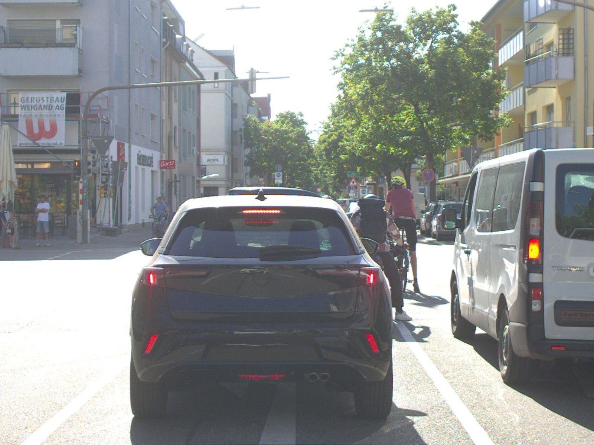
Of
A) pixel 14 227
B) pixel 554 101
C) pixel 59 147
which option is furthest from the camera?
pixel 554 101

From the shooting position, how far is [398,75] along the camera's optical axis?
57.7 m

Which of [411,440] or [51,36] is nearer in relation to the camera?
[411,440]

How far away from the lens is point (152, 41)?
195 feet

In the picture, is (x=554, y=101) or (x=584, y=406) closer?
(x=584, y=406)

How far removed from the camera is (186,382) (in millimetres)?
8140

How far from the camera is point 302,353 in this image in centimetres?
810

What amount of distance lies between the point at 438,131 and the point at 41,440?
175ft

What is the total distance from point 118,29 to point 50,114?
4.80m

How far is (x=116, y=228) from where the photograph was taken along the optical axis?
50.7 m

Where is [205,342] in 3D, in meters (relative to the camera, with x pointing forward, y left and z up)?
(8.23, 0.59, -0.77)

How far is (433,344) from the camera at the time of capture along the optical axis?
13.5 m

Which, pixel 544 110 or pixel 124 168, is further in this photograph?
pixel 544 110

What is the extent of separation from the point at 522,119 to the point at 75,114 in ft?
103

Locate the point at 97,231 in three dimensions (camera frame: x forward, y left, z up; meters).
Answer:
(43.53, 6.85, -0.31)

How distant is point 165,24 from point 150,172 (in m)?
10.5

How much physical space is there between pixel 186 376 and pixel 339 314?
3.46ft

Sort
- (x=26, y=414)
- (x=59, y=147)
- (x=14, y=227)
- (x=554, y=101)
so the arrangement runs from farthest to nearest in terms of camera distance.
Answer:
(x=554, y=101) → (x=59, y=147) → (x=14, y=227) → (x=26, y=414)

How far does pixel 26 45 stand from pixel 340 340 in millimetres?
43275

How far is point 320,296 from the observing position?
8178 mm

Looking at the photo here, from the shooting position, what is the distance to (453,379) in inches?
431

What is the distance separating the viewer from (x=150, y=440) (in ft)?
26.6

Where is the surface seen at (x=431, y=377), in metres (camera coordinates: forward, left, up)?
(10.97, -1.16, -1.33)
